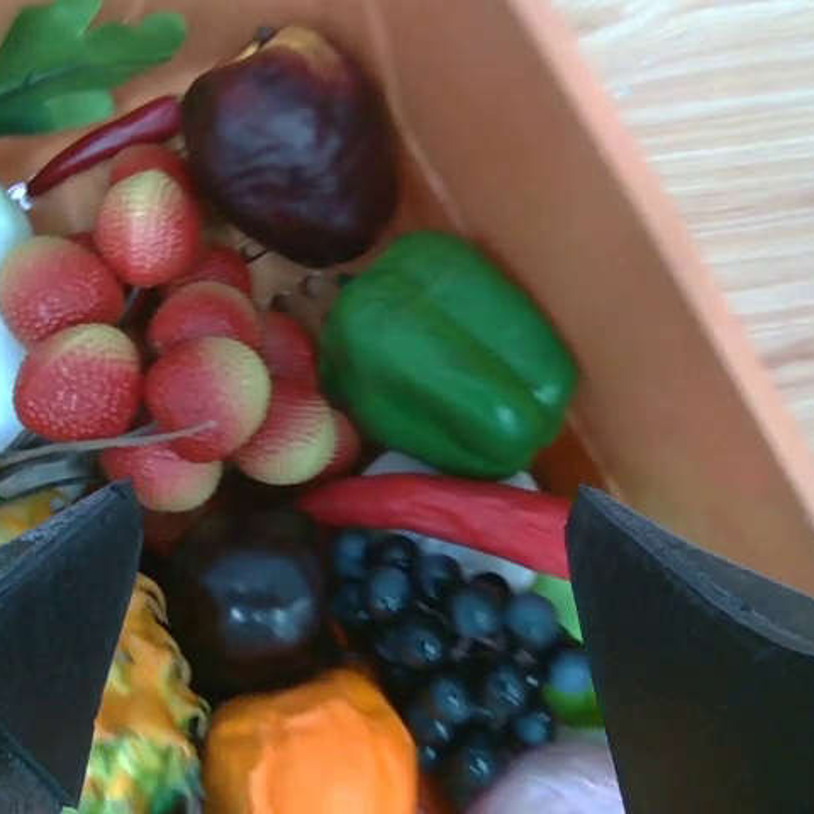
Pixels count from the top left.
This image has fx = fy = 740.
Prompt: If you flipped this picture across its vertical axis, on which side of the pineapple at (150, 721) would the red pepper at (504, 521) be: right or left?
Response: left

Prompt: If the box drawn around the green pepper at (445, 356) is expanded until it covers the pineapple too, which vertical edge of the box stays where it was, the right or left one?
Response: right

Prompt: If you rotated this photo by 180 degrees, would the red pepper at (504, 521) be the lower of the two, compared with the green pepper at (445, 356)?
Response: no

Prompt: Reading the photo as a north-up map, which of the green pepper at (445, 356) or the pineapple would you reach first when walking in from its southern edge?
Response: the pineapple

